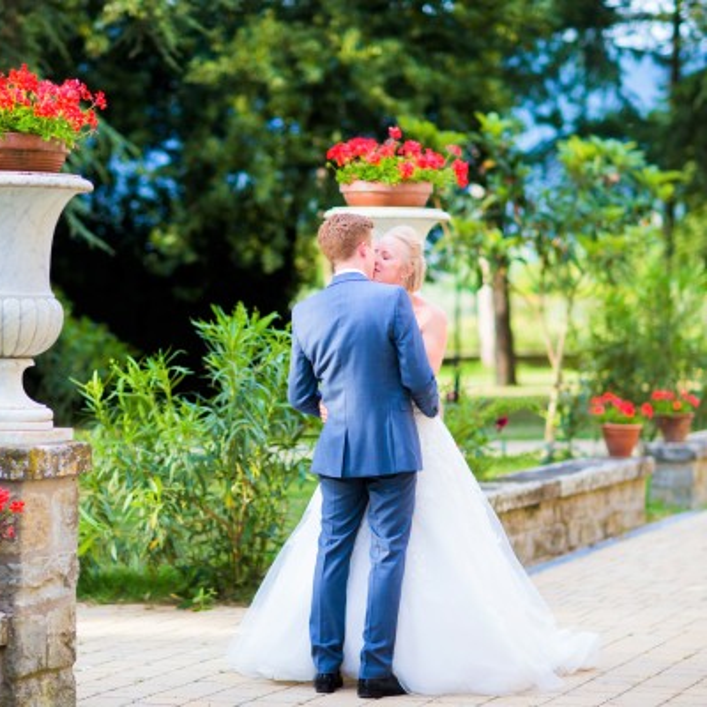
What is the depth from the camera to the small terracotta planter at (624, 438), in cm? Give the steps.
Opposite edges: (601, 429), (641, 429)
Physical size across the line of sight ≈ 30.7 cm
Size in the image = 641 − 601 = 40 px
Focal length ≈ 2460 px
Distance from the camera = focal length × physical size / size in the image = 2460 × 30.7 / 40 = 1888.0 cm
